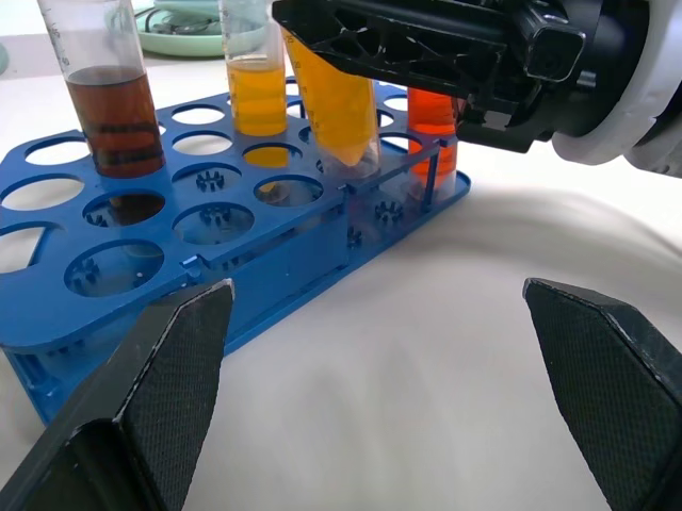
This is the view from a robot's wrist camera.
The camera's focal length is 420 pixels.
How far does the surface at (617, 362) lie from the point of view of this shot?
2.7 inches.
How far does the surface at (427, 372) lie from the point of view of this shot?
6.0 inches.
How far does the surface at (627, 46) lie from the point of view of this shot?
4.6 inches.
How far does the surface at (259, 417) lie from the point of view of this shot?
5.3 inches.
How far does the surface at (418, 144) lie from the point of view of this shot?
8.4 inches.
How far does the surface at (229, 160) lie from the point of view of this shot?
7.4 inches.
